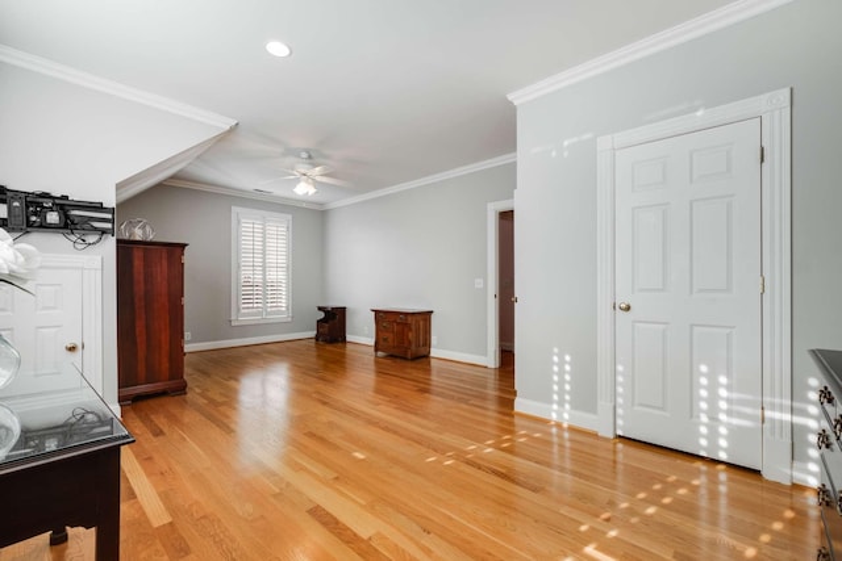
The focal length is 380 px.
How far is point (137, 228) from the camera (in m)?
3.838
